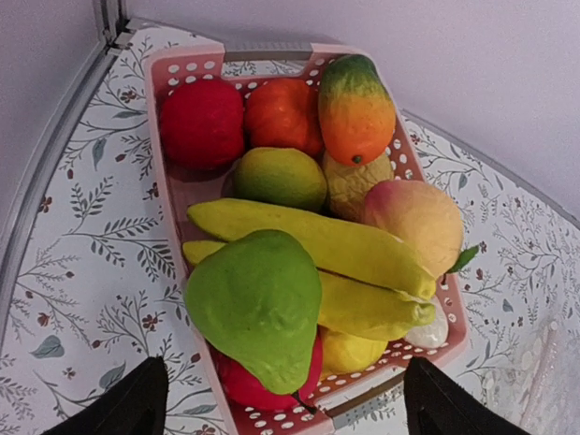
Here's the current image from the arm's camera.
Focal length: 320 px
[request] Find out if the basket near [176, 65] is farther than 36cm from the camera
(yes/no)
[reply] No.
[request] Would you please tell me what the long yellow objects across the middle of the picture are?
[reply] They look like bananas.
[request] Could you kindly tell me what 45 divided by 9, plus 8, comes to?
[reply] It's 13.
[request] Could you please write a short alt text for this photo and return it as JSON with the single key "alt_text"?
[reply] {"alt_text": "A pink plastic basket of colourful fruit on a white surface with a leafy floral pattern"}
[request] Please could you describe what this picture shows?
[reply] It shows a pink basket filled with assorted fruit, which may be artificial, resting on a white floral-patterned surface, with dark gripper tips at the bottom edge.
